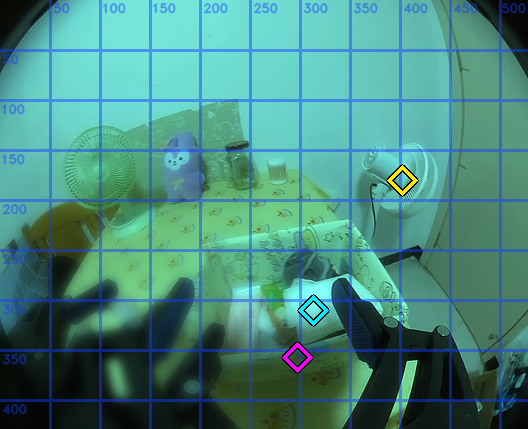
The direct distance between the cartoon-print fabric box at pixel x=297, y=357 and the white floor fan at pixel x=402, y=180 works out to 26.3 inches.
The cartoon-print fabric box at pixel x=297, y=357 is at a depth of 5.1 inches.
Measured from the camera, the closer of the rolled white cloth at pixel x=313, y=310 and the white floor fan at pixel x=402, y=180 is the rolled white cloth.
